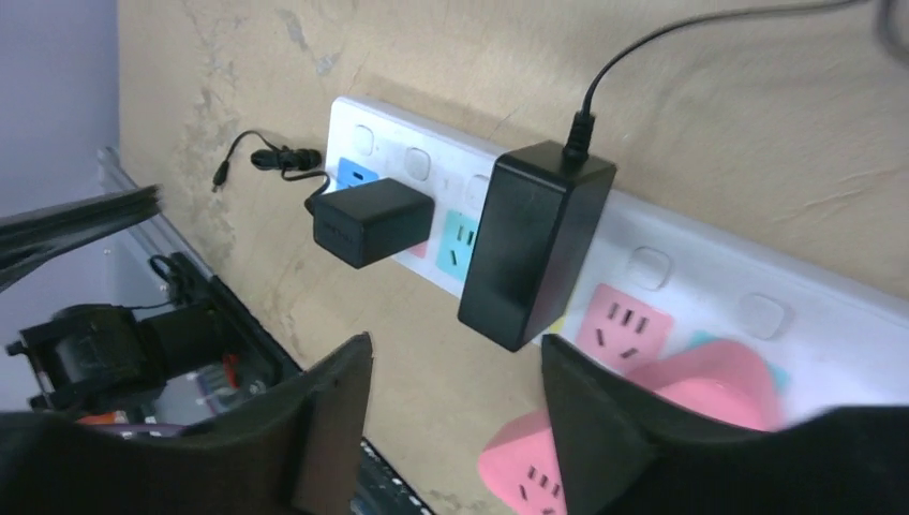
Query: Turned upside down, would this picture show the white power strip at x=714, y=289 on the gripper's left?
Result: yes
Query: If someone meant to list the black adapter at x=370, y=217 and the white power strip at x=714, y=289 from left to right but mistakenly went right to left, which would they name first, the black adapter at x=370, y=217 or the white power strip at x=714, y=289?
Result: the white power strip
